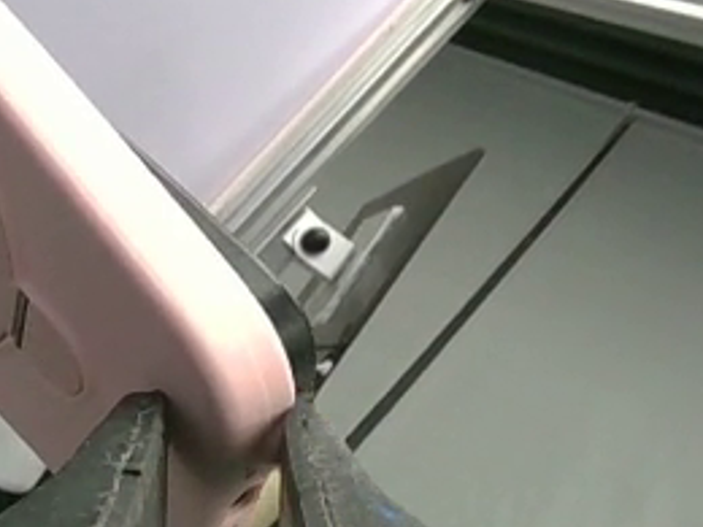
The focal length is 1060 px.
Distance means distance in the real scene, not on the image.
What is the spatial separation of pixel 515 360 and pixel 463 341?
0.173 meters

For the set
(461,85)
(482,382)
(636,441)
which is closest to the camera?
(636,441)

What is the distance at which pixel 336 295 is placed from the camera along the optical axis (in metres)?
0.844

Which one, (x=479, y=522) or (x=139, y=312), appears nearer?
(x=139, y=312)

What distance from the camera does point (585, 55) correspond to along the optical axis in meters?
3.563

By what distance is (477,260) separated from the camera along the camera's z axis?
133.09 inches

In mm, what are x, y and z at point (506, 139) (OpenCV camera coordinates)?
(512, -415, 3647)

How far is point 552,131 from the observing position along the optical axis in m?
3.599

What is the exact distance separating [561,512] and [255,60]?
2.197 metres

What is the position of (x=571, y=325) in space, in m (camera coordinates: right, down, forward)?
(0.624, 0.180, 3.124)

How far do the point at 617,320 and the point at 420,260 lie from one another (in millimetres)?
670

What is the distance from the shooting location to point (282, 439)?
135 mm

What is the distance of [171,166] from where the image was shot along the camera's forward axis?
84.1 cm

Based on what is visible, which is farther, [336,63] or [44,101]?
[336,63]

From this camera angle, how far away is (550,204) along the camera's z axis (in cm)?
341.9

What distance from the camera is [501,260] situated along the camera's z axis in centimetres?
334.4

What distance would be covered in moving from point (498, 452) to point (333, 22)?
7.335ft

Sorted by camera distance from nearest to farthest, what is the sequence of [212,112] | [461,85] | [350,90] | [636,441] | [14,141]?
[14,141] < [212,112] < [350,90] < [636,441] < [461,85]

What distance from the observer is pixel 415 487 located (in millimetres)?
2985

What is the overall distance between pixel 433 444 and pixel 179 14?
2397 mm

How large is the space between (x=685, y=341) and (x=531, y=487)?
1.905ft

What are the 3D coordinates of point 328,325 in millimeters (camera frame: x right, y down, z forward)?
(-18, 46, 782)
